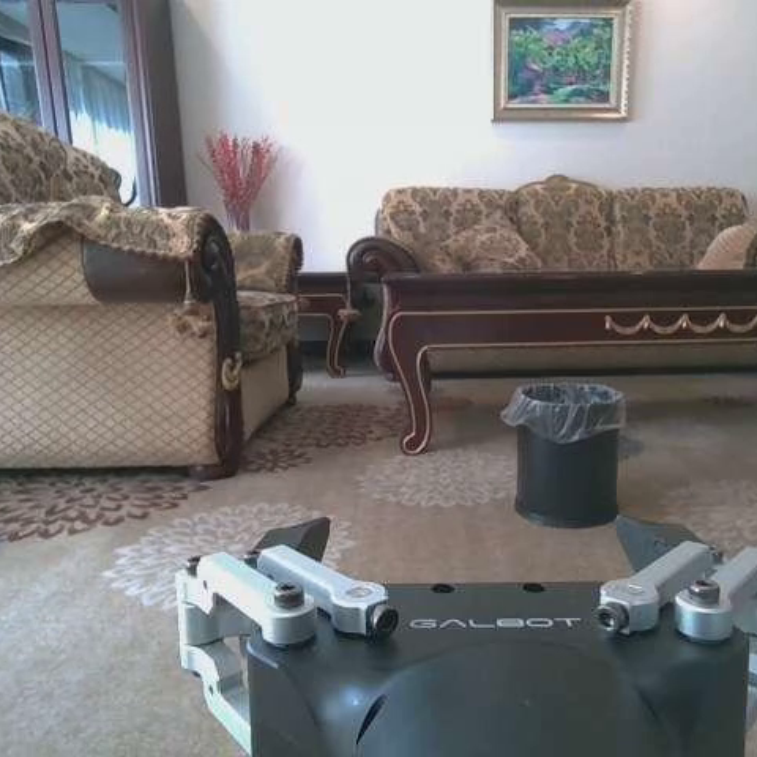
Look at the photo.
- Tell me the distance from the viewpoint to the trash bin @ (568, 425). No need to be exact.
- 121 centimeters.
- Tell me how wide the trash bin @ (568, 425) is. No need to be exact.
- 20 centimeters.
